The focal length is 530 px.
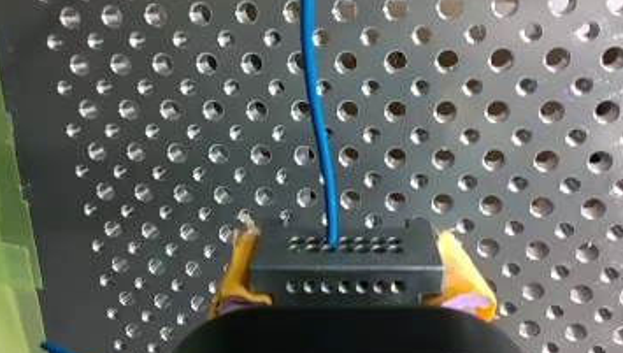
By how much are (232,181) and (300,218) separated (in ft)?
0.117

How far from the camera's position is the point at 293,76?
0.220 metres

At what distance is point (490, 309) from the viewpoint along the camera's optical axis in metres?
0.112

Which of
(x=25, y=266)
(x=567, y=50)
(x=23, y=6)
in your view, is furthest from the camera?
(x=25, y=266)

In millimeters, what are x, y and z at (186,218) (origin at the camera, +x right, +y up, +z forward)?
(-60, -20, 257)

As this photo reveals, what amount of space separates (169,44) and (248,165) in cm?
6.1

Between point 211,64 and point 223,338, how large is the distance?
17.4 cm

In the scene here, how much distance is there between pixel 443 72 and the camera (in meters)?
0.207

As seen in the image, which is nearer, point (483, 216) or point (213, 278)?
point (483, 216)

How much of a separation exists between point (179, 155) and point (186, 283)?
67mm

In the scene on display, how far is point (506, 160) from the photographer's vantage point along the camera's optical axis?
0.213m

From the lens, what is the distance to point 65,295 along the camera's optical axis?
0.953 feet

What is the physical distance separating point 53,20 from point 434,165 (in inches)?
6.92

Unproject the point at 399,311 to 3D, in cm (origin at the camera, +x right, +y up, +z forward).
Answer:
(1.3, -2.1, 8.0)

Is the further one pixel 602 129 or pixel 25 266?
pixel 25 266

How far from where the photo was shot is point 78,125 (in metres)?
0.252

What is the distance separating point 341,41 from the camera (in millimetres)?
211

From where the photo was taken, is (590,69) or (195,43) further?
(195,43)

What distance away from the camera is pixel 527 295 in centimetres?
23.3

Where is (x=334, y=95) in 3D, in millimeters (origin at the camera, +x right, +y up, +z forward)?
(10, 34, 219)

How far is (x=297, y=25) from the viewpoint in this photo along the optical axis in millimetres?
213

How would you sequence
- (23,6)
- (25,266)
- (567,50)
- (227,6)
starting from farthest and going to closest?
(25,266)
(23,6)
(227,6)
(567,50)

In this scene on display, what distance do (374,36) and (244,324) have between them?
157 millimetres
